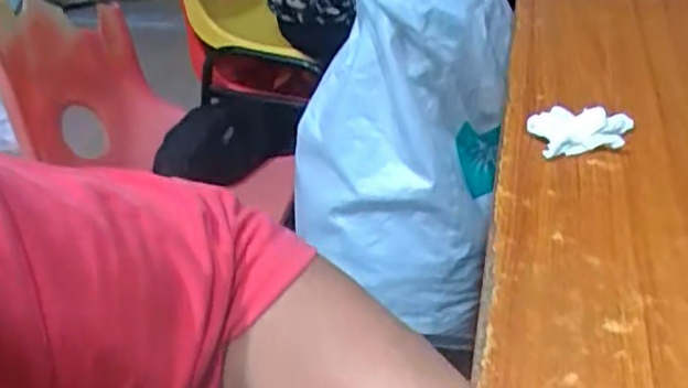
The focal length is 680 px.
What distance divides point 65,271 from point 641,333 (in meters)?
0.295

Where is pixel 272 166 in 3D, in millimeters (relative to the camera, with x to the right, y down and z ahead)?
(-115, -44, 1099)

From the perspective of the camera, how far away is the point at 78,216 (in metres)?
0.247

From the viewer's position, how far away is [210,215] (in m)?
0.299

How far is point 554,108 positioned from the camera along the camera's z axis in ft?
1.781

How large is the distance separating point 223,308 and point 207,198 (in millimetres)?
52

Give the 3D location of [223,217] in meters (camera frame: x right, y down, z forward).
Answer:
(-0.054, 0.011, 0.302)

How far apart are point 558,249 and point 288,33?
91.0cm

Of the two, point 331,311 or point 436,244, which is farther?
point 436,244

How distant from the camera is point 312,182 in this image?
874 millimetres

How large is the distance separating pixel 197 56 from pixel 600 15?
74.1 cm

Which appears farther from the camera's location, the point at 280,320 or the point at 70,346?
the point at 280,320

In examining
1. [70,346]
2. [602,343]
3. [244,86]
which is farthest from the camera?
[244,86]

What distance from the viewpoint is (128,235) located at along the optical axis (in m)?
0.264

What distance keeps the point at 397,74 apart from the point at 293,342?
1.802 ft

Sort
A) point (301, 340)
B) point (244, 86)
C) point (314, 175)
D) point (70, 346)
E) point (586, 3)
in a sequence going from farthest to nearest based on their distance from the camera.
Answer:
1. point (244, 86)
2. point (314, 175)
3. point (586, 3)
4. point (301, 340)
5. point (70, 346)

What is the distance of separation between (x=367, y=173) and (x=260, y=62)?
45.9 centimetres

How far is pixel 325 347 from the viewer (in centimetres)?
29.0

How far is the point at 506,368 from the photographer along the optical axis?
353mm

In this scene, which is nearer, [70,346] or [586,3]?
[70,346]

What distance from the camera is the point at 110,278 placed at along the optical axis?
0.827ft

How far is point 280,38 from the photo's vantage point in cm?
126.3

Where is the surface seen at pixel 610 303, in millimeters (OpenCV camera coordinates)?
(152, 63, 387)
